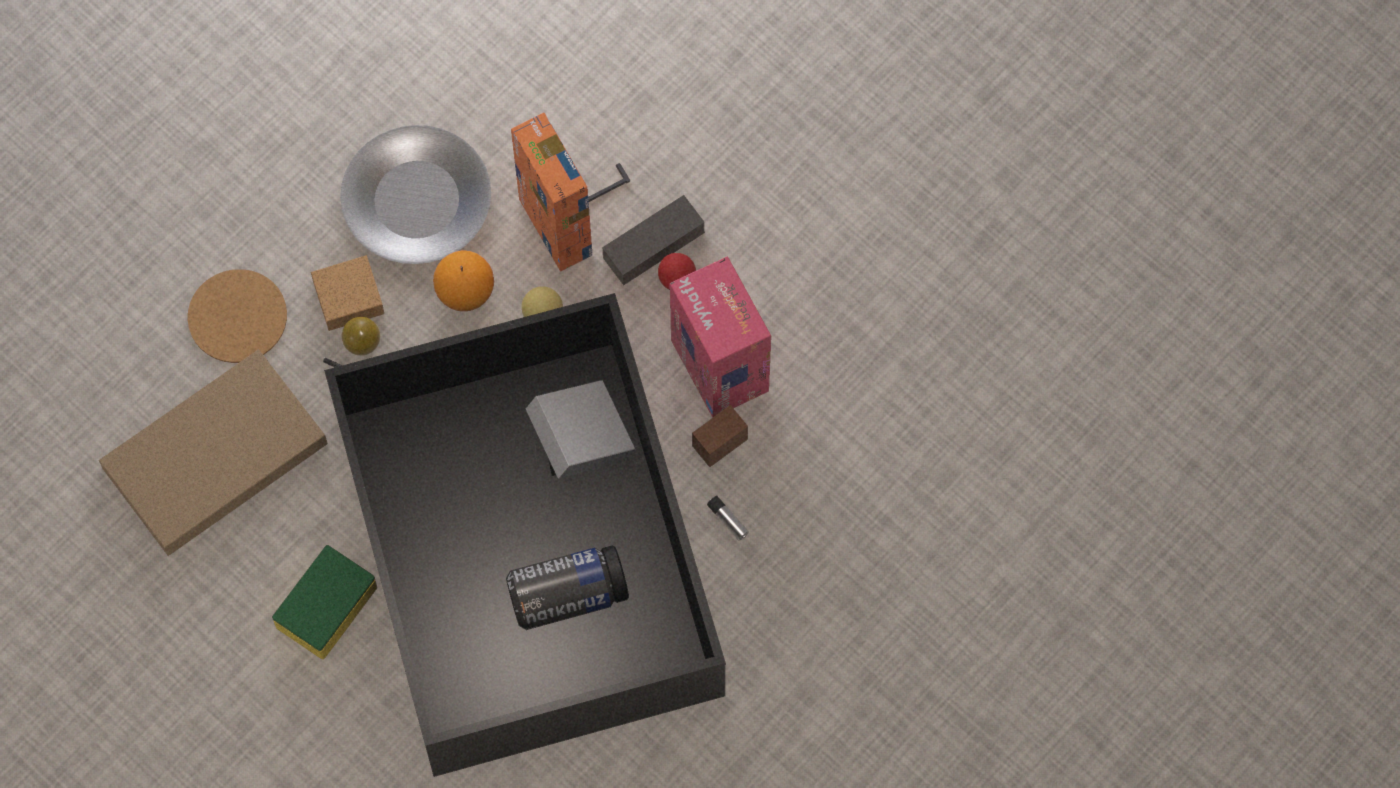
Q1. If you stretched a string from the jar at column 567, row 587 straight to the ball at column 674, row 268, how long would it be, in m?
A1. 0.37 m.

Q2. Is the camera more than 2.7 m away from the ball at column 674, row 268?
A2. Yes.

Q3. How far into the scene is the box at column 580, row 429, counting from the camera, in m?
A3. 3.86 m.

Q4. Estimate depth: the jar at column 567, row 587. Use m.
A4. 3.80 m.

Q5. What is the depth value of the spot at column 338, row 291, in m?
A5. 3.95 m.

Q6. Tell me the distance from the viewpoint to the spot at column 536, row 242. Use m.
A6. 4.00 m.

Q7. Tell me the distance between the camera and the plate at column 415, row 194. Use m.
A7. 4.01 m.

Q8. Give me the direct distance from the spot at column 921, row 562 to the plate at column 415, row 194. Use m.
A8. 0.66 m.

